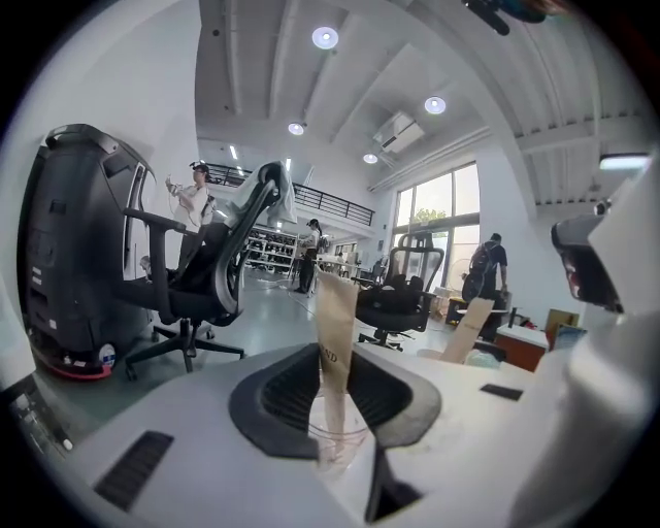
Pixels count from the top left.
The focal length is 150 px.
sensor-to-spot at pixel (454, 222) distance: 3.5 meters
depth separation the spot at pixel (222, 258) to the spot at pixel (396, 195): 4.9 meters
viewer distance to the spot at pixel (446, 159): 3.5 meters
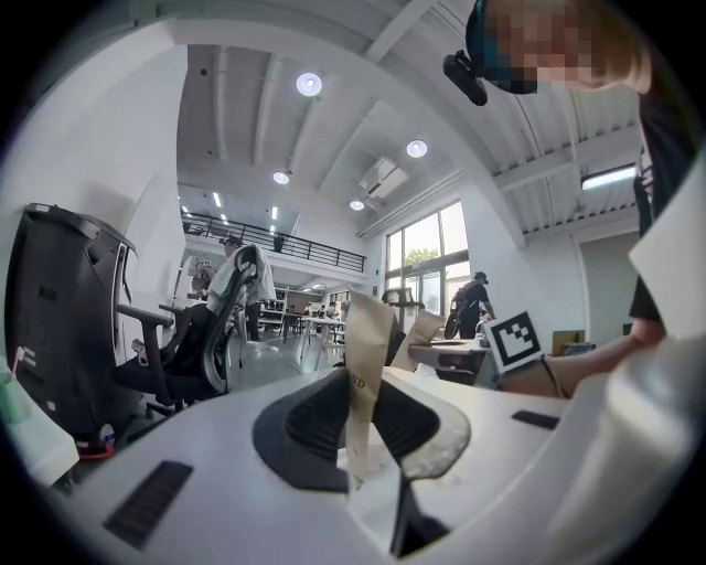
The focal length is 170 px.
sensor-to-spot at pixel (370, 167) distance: 4.9 meters
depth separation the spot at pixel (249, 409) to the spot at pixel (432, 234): 4.7 meters
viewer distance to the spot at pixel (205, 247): 4.3 meters
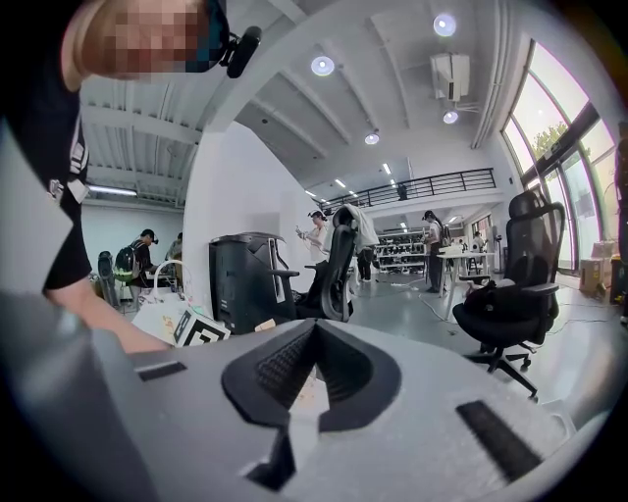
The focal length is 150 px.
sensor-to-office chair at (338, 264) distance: 0.9 meters
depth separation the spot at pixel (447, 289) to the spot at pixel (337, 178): 4.7 meters
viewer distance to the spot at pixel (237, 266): 1.1 meters
